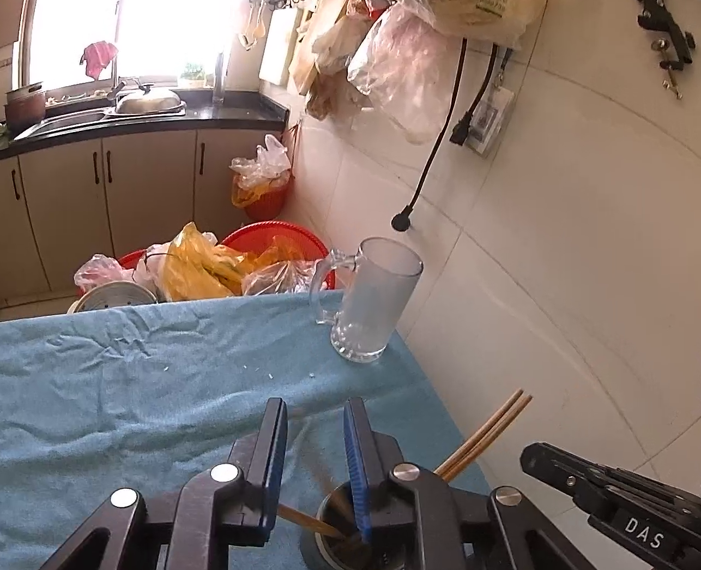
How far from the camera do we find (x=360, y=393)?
40.1cm

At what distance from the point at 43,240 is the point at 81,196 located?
10.80 inches

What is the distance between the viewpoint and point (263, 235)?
0.855 metres

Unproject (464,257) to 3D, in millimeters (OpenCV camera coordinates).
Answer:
(187, -48, 529)

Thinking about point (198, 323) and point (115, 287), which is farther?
point (115, 287)

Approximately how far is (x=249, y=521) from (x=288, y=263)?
30.42 inches

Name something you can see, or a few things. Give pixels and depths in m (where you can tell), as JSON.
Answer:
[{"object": "blurred chopstick", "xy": [316, 473], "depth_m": 0.302}, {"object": "plug", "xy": [400, 223], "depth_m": 0.622}, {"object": "tiled wall", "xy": [564, 285], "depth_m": 0.373}, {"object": "glass mug", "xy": [373, 307]}, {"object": "blue cloth", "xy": [101, 405], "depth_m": 0.273}, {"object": "dark round cup", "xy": [319, 555], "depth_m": 0.188}]

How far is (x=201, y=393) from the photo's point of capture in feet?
1.099

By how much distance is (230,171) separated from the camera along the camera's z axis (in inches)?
47.41

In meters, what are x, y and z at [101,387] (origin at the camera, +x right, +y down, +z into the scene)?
(-0.282, 0.110, 0.290)

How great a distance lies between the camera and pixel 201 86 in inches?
53.16

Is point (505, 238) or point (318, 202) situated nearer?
point (505, 238)

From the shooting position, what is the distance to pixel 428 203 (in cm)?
59.2

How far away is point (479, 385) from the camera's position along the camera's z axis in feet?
1.667

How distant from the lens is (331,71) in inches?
26.82

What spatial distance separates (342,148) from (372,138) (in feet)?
0.463

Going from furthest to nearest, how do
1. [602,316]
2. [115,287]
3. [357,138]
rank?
[357,138] → [115,287] → [602,316]

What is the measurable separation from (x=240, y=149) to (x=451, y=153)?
919 mm
